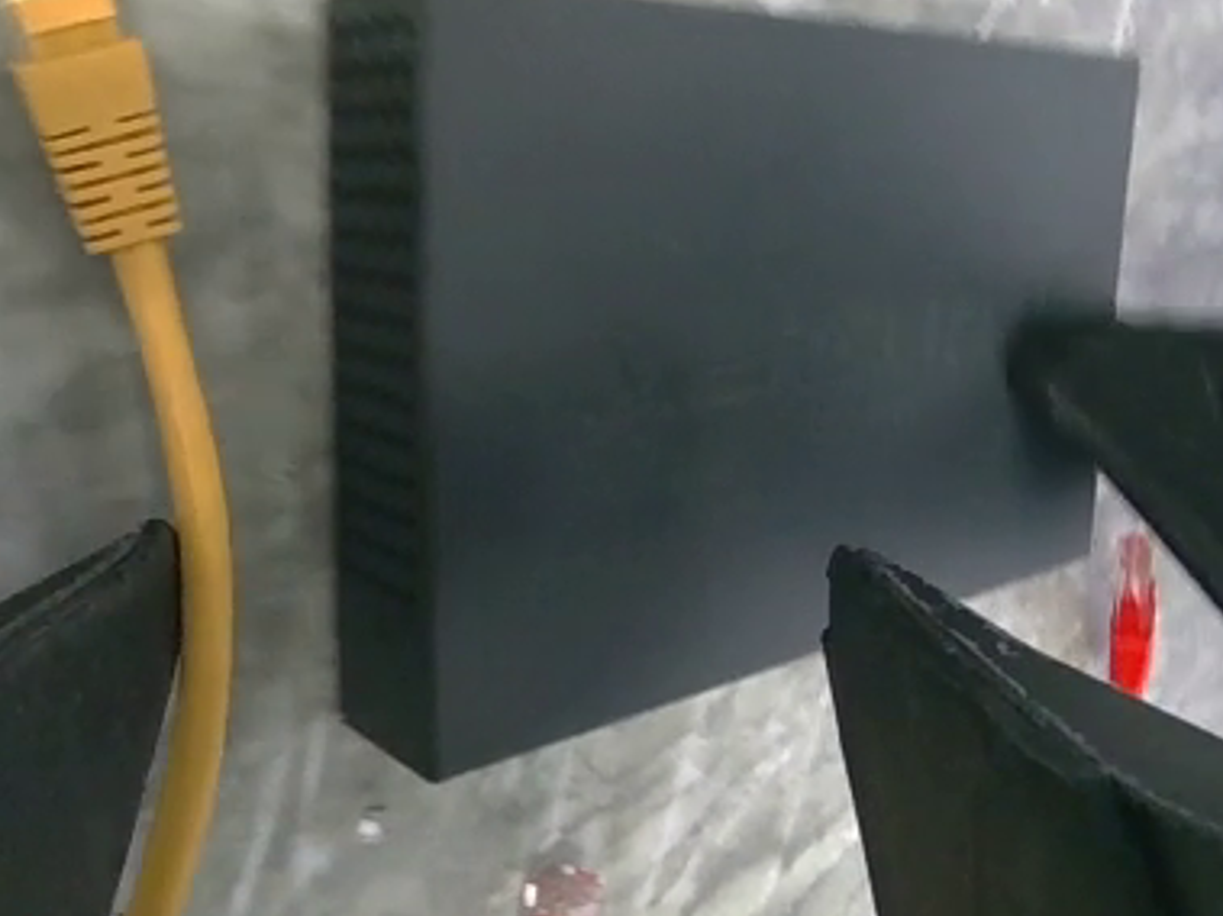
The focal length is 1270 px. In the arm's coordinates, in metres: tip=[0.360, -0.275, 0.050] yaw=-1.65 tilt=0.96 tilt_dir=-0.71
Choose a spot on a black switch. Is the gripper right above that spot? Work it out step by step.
Black switch: pixel (714, 375)
Going straight down, the gripper lands at: (453, 551)
Gap right in the picture ≈ 0.043 m
Gap up in the picture ≈ 0.019 m
Picture right, in the arm's axes = (cos(yaw), sin(yaw)) = (cos(-1.65), sin(-1.65)) = (-0.079, -0.997)
Picture up, in the arm's axes = (-sin(yaw), cos(yaw)) = (0.997, -0.079)
Move = gap right × picture right + gap up × picture up = 0.043 × (-0.079, -0.997) + 0.019 × (0.997, -0.079) = (0.016, -0.044) m
Goal = tip + move = (0.360, -0.275) + (0.016, -0.044) = (0.376, -0.319) m
Distance to move = √(0.016² + (-0.044)²) = 0.047 m
Lined up (within 0.02 m)? 0.047 ≥ 0.02, so no
